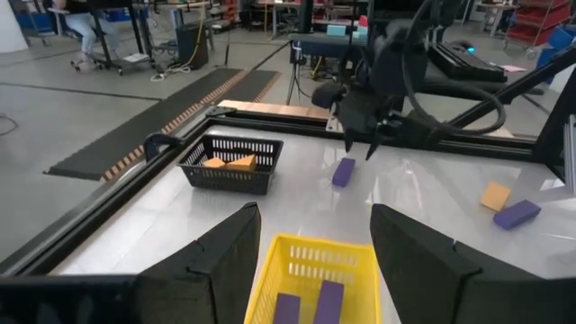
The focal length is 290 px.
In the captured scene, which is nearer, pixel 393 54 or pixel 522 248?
pixel 393 54

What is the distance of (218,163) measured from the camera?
0.535 meters

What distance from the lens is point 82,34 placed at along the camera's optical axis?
455.0 centimetres

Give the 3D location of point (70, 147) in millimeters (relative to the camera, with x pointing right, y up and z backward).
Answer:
(-1986, 161, -2602)

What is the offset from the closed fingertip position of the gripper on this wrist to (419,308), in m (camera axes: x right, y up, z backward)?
(0.023, -0.018, 0.036)

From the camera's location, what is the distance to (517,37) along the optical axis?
4848 millimetres

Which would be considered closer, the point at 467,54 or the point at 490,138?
the point at 490,138

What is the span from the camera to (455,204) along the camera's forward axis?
50.6 centimetres

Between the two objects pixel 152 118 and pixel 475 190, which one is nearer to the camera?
pixel 475 190

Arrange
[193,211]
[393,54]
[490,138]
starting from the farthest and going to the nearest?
[490,138] > [193,211] > [393,54]

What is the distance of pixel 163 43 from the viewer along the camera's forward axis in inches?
201.01

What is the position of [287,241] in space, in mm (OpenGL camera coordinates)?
(-4, -91, -345)

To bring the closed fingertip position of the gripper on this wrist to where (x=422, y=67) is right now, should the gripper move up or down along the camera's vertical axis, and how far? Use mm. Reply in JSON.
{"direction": "up", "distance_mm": 125}

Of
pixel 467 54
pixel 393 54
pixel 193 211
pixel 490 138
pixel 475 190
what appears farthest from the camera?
pixel 467 54

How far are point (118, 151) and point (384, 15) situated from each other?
2.708 meters

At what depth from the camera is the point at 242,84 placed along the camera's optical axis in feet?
13.603

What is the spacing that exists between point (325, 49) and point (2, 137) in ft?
10.806

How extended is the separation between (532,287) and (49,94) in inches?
193.02

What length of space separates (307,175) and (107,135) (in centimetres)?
286.2

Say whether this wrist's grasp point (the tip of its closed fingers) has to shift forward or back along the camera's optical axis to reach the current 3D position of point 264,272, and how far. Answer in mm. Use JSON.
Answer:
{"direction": "forward", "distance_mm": 190}

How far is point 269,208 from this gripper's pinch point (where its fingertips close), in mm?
384

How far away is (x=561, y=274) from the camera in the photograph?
15.21 inches

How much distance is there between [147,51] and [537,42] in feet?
21.275

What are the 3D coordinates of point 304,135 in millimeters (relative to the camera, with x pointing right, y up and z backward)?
(35, 73, -726)

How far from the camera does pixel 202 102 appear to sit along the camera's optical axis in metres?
3.542

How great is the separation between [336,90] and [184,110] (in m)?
3.181

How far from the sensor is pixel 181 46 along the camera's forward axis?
15.552ft
